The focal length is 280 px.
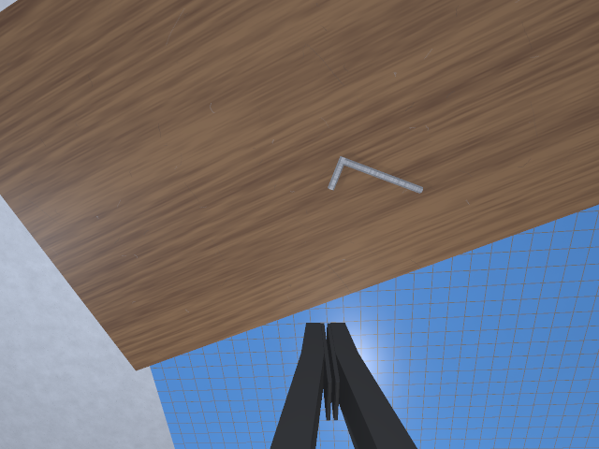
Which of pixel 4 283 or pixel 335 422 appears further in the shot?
pixel 4 283

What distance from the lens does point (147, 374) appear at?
4.352ft

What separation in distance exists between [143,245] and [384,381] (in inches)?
9.90

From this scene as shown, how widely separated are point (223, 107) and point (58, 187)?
14.8 centimetres

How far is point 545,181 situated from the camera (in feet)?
0.675

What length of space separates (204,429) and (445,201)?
328 mm

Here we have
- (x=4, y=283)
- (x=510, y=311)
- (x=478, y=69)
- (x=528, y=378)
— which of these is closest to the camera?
(x=478, y=69)

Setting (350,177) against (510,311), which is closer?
(350,177)

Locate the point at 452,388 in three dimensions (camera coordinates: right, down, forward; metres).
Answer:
(0.146, 0.157, 0.269)

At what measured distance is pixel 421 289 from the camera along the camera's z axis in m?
0.238

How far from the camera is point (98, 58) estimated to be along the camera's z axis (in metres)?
0.193

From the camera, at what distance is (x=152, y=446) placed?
147.8 centimetres

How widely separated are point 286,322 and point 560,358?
0.813ft

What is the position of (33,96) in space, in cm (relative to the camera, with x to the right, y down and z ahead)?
(-19.1, -9.2, 20.2)

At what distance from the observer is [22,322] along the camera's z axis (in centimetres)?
126.1

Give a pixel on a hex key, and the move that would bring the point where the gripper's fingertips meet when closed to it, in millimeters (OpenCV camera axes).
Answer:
(371,172), offset (42, -83, 95)

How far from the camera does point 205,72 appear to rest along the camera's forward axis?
0.193 metres

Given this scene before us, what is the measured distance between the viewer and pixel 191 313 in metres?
0.254
